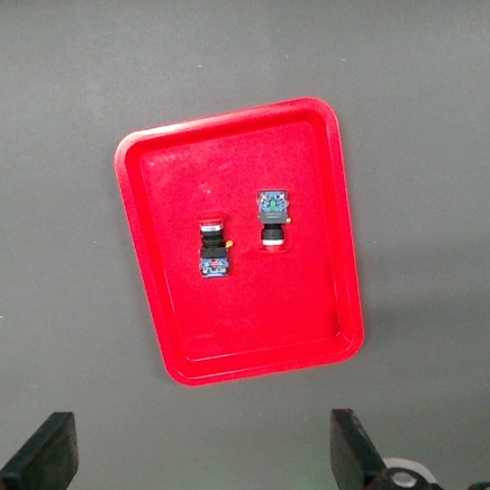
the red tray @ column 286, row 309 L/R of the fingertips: right
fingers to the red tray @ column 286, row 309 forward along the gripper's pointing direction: 42 centimetres
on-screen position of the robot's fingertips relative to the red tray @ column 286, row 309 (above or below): below
